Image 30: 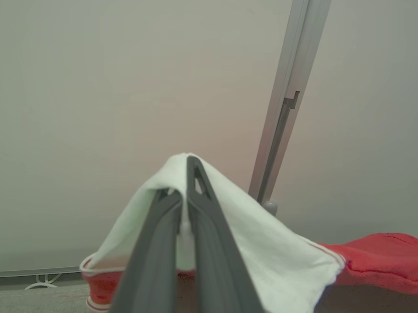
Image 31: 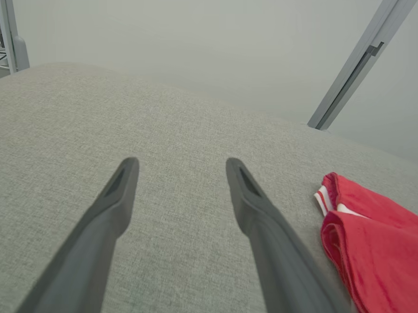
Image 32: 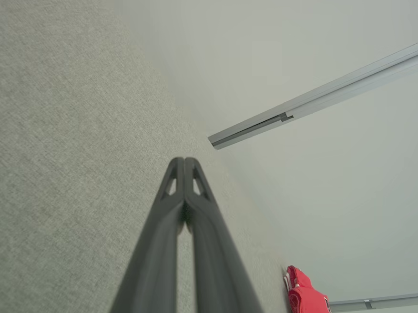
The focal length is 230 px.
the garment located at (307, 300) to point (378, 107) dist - 54 centimetres.
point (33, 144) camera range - 15 centimetres.
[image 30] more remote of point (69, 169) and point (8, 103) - Point (69, 169).
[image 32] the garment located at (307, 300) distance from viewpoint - 46 centimetres.
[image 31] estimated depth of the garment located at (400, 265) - 18 centimetres.
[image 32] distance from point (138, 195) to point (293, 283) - 43 centimetres.
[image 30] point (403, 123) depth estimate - 55 centimetres.
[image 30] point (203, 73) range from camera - 39 centimetres.
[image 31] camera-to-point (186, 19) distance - 61 centimetres.
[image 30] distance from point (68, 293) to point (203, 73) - 36 centimetres.
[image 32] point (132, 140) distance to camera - 24 centimetres.
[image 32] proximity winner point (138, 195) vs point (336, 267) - Point (138, 195).
